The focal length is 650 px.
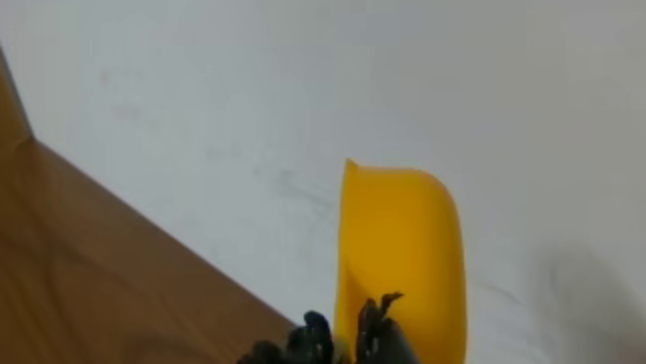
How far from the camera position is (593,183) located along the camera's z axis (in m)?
0.265

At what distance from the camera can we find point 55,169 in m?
0.851

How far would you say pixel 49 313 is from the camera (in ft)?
1.961

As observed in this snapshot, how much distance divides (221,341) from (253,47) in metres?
0.251

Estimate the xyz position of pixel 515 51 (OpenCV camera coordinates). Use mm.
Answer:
(79, -54, 264)

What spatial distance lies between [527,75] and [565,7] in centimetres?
3.5

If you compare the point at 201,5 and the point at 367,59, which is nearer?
the point at 367,59

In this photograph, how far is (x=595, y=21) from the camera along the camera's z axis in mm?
232

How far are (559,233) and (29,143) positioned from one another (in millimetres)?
838

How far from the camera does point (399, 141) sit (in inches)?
13.52

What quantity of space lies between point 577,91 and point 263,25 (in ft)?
0.668

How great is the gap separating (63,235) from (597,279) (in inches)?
22.89

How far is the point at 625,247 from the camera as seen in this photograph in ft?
0.876

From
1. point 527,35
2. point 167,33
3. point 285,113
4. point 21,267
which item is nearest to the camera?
point 527,35

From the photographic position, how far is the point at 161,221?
2.215 feet

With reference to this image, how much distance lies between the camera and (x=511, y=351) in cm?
35.1

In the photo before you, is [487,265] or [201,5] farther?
[201,5]

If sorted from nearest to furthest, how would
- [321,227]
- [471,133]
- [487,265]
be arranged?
[471,133] < [487,265] < [321,227]

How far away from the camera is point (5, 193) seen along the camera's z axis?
815 mm

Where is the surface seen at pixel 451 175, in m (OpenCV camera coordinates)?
(0.064, -0.004, 0.326)

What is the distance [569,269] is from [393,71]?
0.411 feet

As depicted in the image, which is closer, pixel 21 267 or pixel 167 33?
pixel 167 33

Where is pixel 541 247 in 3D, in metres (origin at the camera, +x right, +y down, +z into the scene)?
(0.101, 0.030, 0.302)
